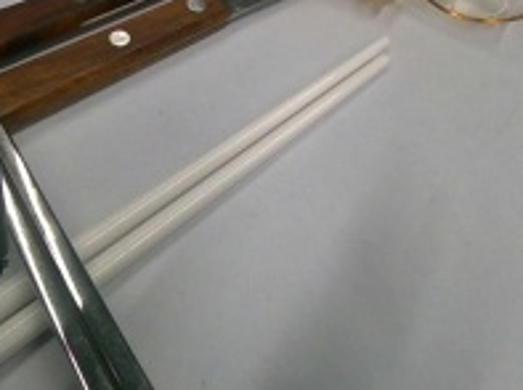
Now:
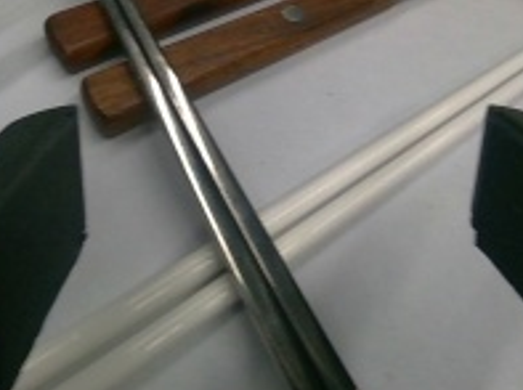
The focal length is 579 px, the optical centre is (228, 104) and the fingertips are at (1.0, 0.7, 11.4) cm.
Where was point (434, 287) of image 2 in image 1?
[251, 292]
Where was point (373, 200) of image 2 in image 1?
[194, 212]
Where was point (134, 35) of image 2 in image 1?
out of view
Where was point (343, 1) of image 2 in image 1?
[171, 23]
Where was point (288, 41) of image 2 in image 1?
[113, 65]
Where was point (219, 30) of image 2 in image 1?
[44, 59]
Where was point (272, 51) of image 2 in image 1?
[98, 76]
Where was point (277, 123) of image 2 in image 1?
[105, 146]
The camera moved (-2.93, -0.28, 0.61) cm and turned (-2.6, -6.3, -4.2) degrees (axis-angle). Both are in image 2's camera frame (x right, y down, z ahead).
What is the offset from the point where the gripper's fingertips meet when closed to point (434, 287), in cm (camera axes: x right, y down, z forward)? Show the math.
Same point in image 1: (251, 292)
Lens distortion: small
Corrected for the turn = (251, 292) rotated by (2.6, 6.3, 4.2) degrees = (302, 268)
Parallax in x = 302 - 434 = -132 px
Pixels from centre = 302 - 228 = 74 px
Depth = (focal length * move right - pixels from centre * move ahead) / parallax = (579 * (-2.93) - 74 * 0.61) / (-132) = (-1696.47 - 45.14) / (-132) = -1741.61 / (-132) = 13.2 cm
Right of the camera = (x - centre x) * depth / focal length = (434 - 228) * 13.2 / 579 = 4.7 cm
Down from the camera = (y - centre y) * depth / focal length = (287 - 104) * 13.2 / 579 = 4.2 cm
From the fingertips = (right, down, depth) - fingertips = (4.7, 4.2, 13.2) - (1.0, 0.7, 11.4) = (3.7, 3.5, 1.8) cm
Between the fingers? no
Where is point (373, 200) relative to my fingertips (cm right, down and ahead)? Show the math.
Same point in image 1: (194, 212)
Lens distortion: small
Corrected for the turn = (194, 212) rotated by (2.6, 6.3, 4.2) degrees = (251, 184)
Parallax in x = 251 - 373 = -122 px
Pixels from centre = 251 - 228 = 23 px
Depth = (focal length * move right - pixels from centre * move ahead) / parallax = (579 * (-2.93) - 23 * 0.61) / (-122) = (-1696.47 - 14.03) / (-122) = -1710.5 / (-122) = 14.0 cm
Right of the camera = (x - centre x) * depth / focal length = (373 - 228) * 14.0 / 579 = 3.5 cm
Down from the camera = (y - centre y) * depth / focal length = (200 - 104) * 14.0 / 579 = 2.3 cm
From the fingertips = (right, down, depth) - fingertips = (3.5, 2.3, 14.0) - (1.0, 0.7, 11.4) = (2.5, 1.6, 2.6) cm
Between the fingers? no
